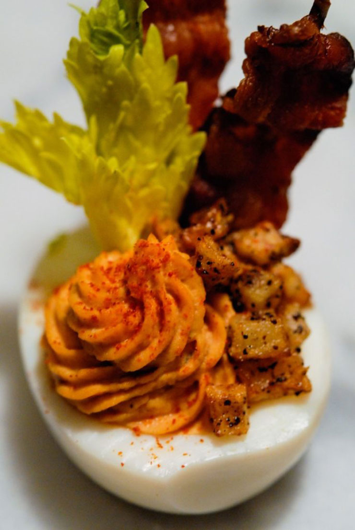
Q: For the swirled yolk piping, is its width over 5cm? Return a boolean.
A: false
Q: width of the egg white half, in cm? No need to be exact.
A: about 4cm
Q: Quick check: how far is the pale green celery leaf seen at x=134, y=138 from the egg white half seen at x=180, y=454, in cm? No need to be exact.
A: about 4cm
